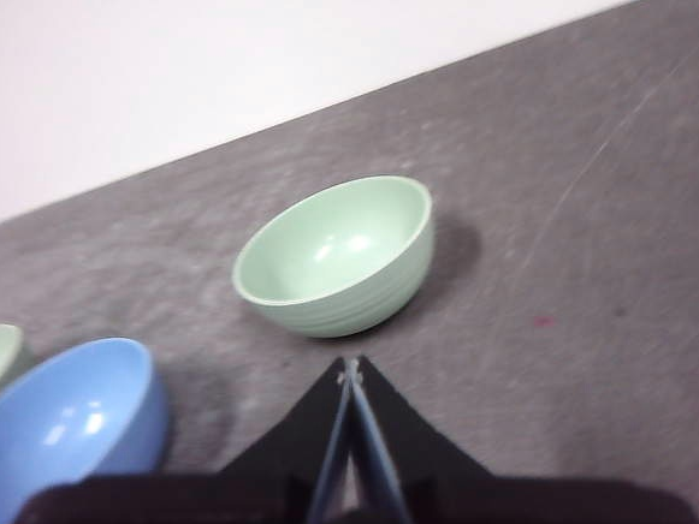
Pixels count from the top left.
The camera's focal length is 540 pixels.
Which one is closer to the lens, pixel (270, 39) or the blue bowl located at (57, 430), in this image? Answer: The blue bowl located at (57, 430)
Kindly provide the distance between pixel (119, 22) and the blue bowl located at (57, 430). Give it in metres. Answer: 0.615m
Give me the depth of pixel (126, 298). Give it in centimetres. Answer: 52.6cm
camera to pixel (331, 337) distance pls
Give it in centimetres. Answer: 33.2cm
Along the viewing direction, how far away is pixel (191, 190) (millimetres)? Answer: 724mm
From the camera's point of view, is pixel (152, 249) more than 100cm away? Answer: No
